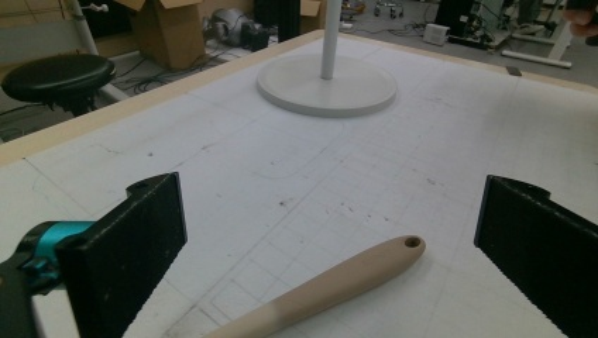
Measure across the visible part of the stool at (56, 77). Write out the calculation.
Actual size ≈ 27.9 cm
Opposite edges: (18, 66), (98, 89)
Size in the image = √((98 − 18)² + (89 − 66)²) = 83 px
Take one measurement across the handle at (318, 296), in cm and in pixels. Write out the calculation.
Actual size ≈ 1.8 cm
Opposite edges: (311, 281), (324, 308)
Size in the image = √((324 − 311)² + (308 − 281)²) = 30 px
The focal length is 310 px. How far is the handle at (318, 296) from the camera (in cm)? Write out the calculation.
Depth = focal length × actual size / size in the image = 310 × 1.8 / 30 = 18.6 cm
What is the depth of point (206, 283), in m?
0.204
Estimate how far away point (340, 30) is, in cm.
306.9
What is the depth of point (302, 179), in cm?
29.3
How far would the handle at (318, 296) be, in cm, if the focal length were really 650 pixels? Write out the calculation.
Depth = focal length × actual size / size in the image = 650 × 1.8 / 30 = 39.0 cm
